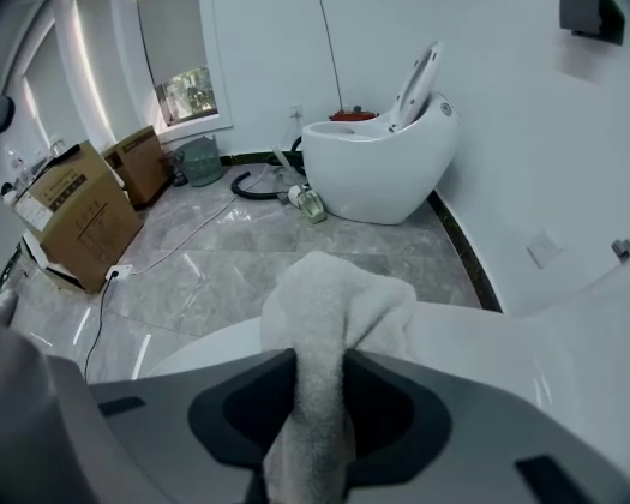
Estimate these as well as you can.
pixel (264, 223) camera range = 92 centimeters
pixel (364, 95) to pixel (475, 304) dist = 140 centimeters
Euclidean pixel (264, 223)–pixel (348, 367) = 90 centimeters
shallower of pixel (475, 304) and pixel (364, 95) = pixel (475, 304)
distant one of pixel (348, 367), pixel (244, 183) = pixel (244, 183)
